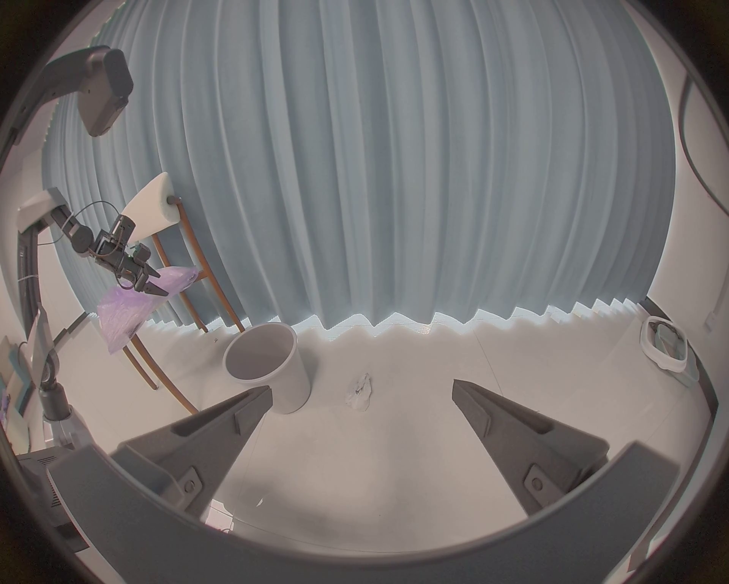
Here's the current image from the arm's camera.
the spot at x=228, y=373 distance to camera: 44.9 centimeters
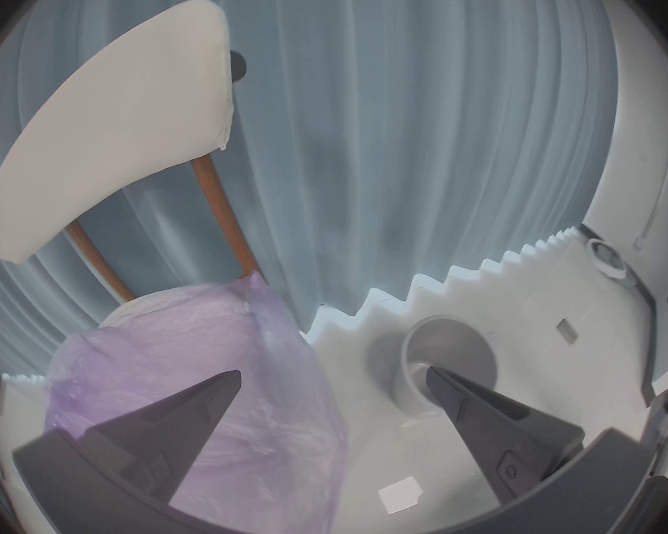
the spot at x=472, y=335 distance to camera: 46.8 centimeters
